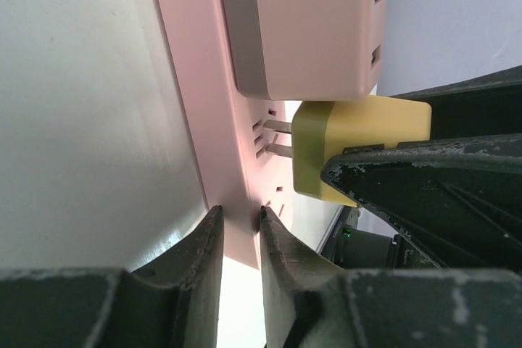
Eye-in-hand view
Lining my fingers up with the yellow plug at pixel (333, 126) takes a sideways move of 1.3 in right.
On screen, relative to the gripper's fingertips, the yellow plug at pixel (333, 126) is higher.
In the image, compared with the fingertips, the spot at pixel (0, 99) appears higher.
